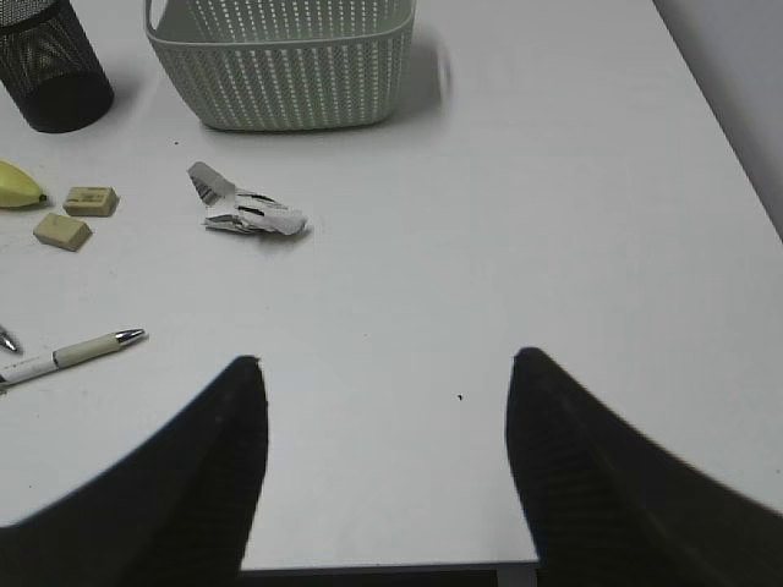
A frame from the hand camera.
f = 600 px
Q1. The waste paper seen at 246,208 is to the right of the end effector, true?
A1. No

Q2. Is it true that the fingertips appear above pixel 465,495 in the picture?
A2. Yes.

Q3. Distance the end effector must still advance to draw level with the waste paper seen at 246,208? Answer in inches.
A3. The fingertips would draw level with the waste paper seen at 246,208 after a forward move of 13 in.

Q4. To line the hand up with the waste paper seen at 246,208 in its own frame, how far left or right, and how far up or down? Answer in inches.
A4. The in-plane displacement from the gripper axis to the waste paper seen at 246,208 amounts to 4 in left and 3 in down.

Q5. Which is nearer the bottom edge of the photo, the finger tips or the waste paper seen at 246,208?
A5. The finger tips are nearer the bottom of the photo than the waste paper seen at 246,208.

